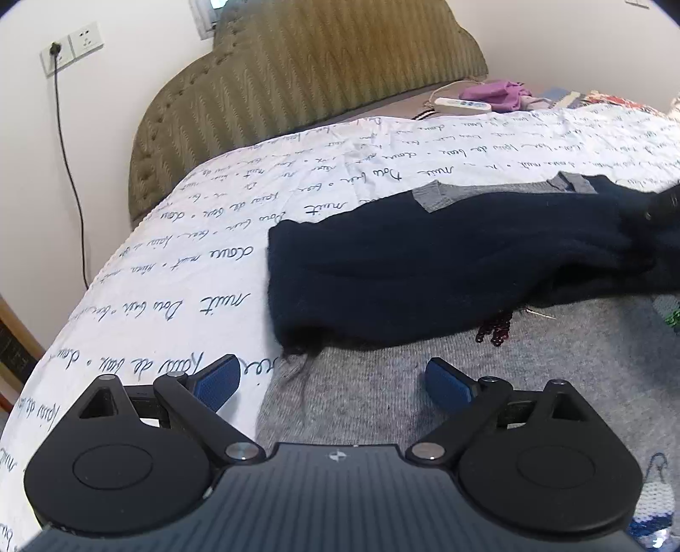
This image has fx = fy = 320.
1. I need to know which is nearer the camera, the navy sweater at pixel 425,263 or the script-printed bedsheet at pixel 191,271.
the navy sweater
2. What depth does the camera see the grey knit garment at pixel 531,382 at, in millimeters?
around 133 millimeters
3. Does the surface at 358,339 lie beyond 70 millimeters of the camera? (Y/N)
Y
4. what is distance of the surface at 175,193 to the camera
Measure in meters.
around 0.51 meters
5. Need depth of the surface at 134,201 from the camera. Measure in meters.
around 0.67 meters
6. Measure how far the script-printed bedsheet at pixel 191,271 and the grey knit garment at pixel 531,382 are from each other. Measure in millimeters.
around 293 millimeters
